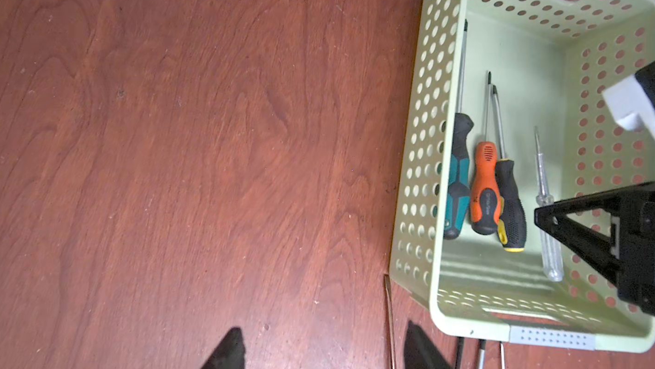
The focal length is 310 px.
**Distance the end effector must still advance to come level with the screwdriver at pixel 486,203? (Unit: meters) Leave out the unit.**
0.179

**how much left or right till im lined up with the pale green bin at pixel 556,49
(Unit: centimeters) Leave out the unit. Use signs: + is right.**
26.5

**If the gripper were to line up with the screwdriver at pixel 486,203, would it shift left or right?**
right

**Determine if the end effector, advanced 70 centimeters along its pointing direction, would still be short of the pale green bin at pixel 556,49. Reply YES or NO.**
NO.

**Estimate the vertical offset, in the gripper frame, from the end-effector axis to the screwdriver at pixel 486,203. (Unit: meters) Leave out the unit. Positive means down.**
0.081

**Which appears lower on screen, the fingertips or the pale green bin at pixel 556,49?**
The fingertips.

